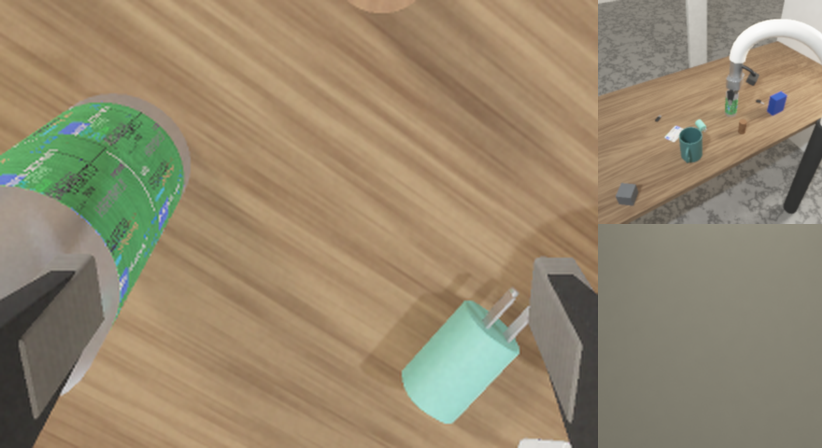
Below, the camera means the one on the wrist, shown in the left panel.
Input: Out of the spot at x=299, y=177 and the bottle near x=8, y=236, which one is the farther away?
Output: the spot at x=299, y=177
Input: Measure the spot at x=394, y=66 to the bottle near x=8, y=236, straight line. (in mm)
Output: 163 millimetres
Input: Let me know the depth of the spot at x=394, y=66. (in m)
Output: 0.262 metres
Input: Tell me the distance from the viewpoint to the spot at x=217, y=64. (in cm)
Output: 26.5 centimetres
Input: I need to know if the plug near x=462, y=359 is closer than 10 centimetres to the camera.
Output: no
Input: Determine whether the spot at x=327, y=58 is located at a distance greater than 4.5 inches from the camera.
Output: yes
